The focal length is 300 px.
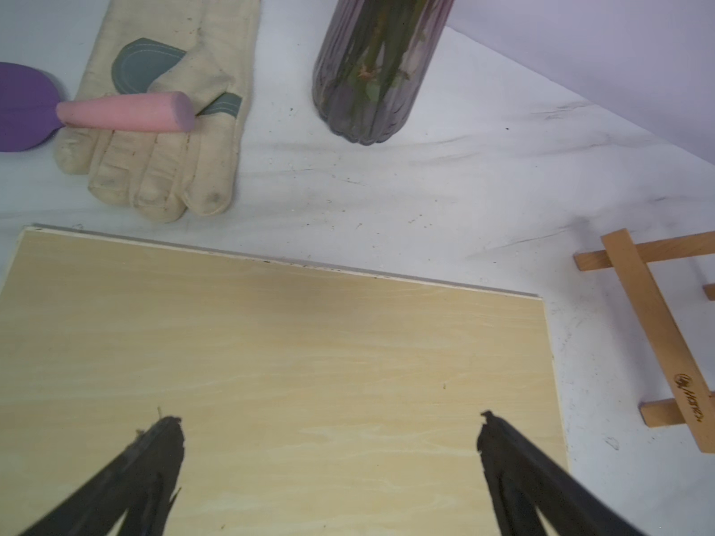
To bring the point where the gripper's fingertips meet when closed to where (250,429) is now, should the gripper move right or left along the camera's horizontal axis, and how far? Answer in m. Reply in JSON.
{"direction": "left", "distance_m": 0.072}

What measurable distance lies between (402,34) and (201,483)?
0.324 meters

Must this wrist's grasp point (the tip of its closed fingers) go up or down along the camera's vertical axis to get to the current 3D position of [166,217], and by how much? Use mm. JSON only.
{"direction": "up", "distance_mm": 87}

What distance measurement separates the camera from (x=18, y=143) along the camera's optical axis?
8.23 inches

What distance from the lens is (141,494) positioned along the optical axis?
0.072m

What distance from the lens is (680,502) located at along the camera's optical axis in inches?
12.57

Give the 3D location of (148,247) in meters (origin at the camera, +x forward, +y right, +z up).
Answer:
(0.225, -0.164, 0.015)

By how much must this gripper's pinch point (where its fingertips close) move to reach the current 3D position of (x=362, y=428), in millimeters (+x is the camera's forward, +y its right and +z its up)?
(145, 9, -69)

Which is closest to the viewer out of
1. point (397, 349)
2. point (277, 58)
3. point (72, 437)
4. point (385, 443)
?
point (72, 437)

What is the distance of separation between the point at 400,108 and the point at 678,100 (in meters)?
0.481

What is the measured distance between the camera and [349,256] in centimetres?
27.8

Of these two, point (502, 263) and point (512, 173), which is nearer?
point (502, 263)

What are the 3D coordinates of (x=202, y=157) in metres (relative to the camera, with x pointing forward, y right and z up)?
(0.241, -0.129, 0.087)

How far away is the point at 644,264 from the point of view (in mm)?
314

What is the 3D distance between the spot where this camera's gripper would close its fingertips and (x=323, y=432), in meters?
0.152

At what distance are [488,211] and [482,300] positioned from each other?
99 mm

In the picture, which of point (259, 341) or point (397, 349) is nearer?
point (259, 341)

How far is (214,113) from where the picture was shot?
0.840 feet

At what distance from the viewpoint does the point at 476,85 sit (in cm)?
39.7

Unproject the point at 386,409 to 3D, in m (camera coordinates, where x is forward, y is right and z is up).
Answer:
(0.250, 0.022, -0.109)

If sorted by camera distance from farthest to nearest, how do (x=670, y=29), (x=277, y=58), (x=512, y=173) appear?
(x=670, y=29) > (x=512, y=173) > (x=277, y=58)

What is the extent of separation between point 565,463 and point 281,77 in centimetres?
44.2

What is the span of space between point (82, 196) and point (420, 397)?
0.312 meters

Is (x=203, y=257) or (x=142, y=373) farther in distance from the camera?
(x=203, y=257)

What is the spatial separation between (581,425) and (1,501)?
1.473 ft

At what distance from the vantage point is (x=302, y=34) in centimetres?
33.1

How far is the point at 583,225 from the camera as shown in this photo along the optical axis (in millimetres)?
386
